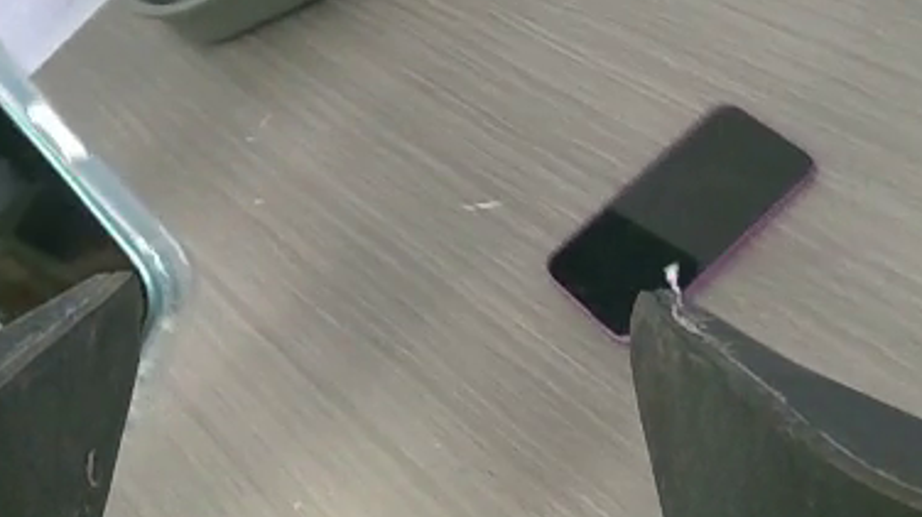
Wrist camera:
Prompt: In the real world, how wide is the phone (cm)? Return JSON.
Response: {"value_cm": 6.6}

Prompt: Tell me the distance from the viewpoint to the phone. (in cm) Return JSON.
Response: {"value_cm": 52.4}

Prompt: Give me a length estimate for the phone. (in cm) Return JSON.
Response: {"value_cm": 14.4}

